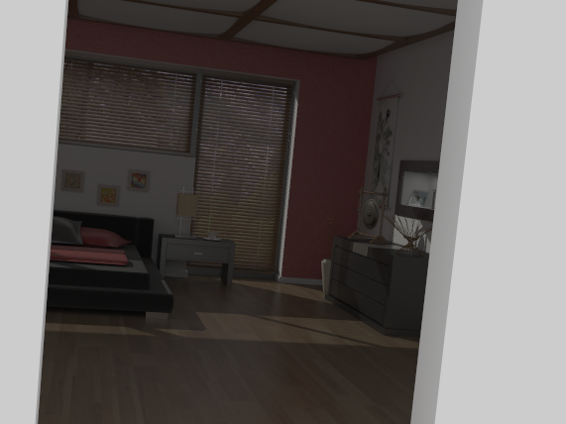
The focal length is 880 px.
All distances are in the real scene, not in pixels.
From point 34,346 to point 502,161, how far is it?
1491 mm

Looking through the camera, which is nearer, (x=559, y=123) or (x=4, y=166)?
(x=4, y=166)

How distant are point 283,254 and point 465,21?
6507 millimetres

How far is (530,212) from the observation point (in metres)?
2.75

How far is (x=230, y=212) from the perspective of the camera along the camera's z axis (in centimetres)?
922

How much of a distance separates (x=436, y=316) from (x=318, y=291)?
597 centimetres

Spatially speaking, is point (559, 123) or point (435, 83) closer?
point (559, 123)

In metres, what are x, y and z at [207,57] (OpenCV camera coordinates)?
(-0.74, -1.53, 8.88)

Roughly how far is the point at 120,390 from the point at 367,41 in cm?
445

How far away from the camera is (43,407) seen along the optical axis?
393cm

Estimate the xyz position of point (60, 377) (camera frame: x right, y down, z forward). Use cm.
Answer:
(-112, 84, 448)

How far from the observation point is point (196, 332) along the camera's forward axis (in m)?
6.02

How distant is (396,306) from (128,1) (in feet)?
10.6

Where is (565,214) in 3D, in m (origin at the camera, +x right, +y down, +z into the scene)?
(0.91, 0.01, 2.78)

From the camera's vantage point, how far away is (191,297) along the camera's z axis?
757cm

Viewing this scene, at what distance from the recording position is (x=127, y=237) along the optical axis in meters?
8.54

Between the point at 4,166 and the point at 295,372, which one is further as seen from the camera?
the point at 295,372

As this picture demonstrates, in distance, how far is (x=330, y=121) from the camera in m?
9.19

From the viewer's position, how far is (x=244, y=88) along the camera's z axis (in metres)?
9.15

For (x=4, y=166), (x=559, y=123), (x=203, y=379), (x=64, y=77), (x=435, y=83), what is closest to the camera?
(x=4, y=166)

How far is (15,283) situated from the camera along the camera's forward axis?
2439mm

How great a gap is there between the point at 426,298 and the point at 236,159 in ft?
21.1

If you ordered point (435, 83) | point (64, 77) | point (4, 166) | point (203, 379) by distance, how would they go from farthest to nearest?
1. point (64, 77)
2. point (435, 83)
3. point (203, 379)
4. point (4, 166)
